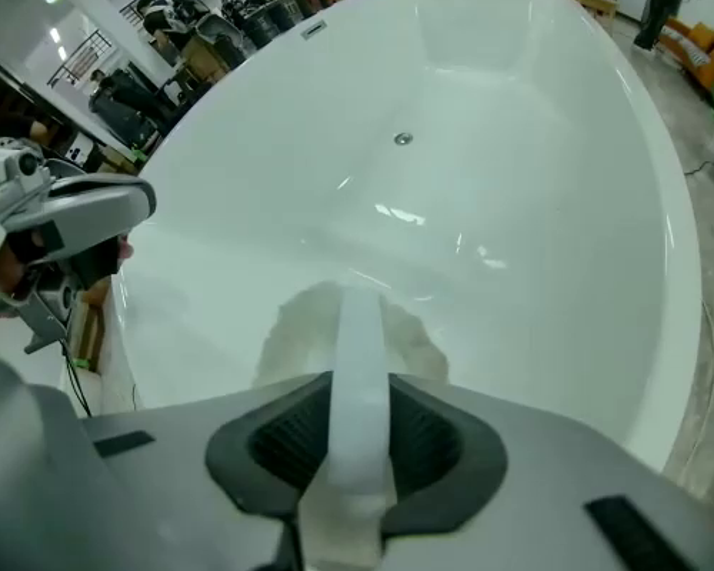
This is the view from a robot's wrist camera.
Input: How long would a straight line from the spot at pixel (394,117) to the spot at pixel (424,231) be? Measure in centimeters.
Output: 53.1 centimetres
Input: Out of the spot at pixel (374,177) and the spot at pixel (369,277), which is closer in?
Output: the spot at pixel (369,277)
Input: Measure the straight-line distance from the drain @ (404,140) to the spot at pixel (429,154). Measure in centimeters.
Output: 12.1 centimetres
